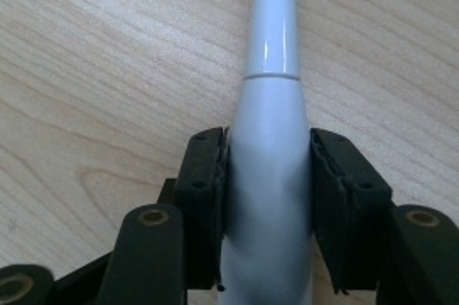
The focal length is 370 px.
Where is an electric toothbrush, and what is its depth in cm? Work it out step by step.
Pixel: (267, 186)
Edge pixels: (230, 134), (309, 134)
Apparent size = 309 - 230 = 79 px
Physical size ≈ 1.9 cm
Depth = focal length · physical size / apparent size = 370 · 1.9 / 79 = 8.9 cm
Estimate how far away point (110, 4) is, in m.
0.116
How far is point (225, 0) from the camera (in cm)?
11.5
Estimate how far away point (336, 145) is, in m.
0.083
